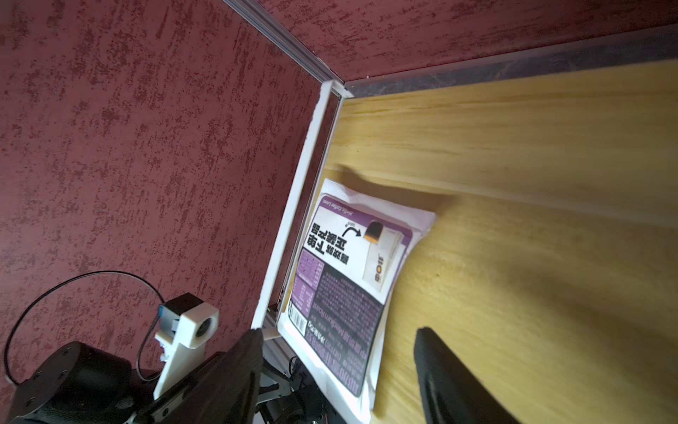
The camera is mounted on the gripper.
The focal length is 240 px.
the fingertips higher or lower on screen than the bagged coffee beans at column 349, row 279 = lower
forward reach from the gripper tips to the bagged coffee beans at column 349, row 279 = 5.3 centimeters
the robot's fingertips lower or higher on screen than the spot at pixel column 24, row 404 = higher
